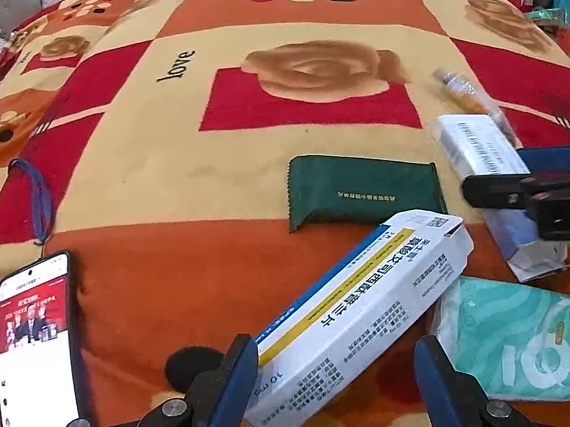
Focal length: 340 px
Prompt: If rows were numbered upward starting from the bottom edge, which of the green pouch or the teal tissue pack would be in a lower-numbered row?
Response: the teal tissue pack

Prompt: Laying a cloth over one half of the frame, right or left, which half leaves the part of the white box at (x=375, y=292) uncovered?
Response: left

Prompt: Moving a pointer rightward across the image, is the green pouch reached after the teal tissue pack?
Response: no

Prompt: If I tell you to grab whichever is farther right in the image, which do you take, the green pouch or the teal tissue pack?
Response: the teal tissue pack

